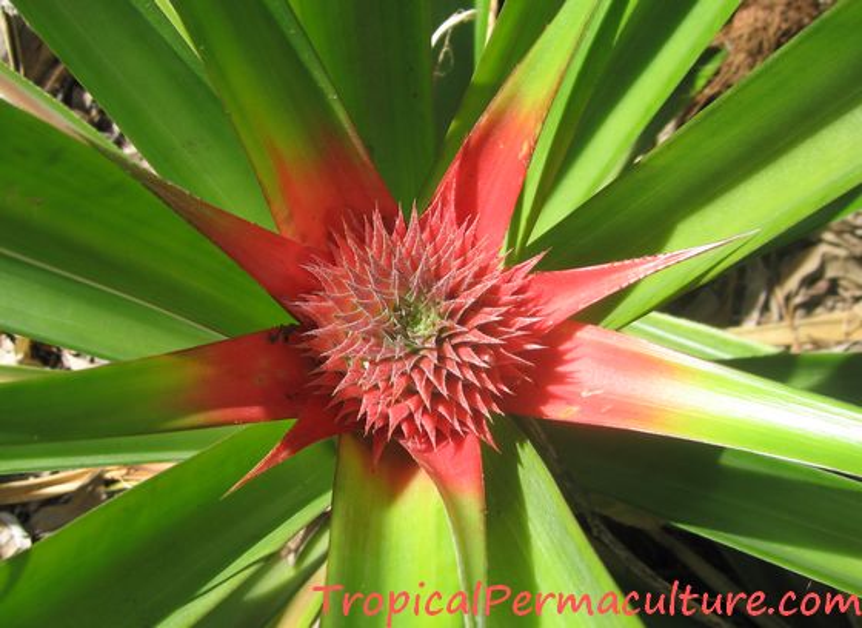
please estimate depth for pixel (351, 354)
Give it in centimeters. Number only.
29.8

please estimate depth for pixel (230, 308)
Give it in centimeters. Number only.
33.2

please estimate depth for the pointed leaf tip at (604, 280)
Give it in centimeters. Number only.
29.0

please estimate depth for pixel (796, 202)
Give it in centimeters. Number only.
31.4

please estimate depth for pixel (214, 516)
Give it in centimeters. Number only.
31.8

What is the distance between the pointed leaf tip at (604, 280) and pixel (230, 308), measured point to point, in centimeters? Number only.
11.4

